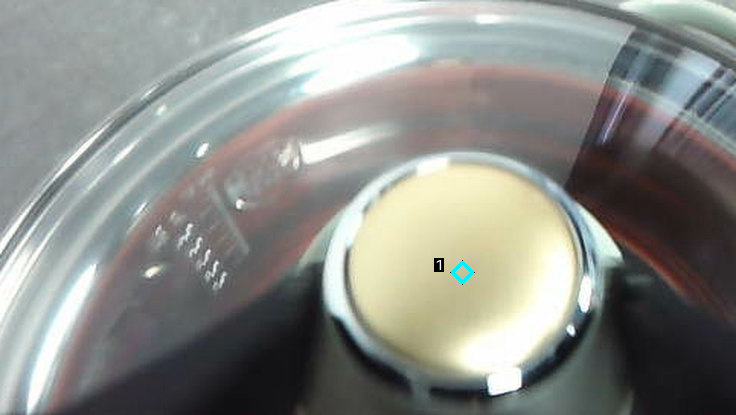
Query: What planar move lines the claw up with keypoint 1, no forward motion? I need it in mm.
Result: left 1 mm / up 10 mm
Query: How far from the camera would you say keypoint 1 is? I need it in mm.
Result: 117 mm
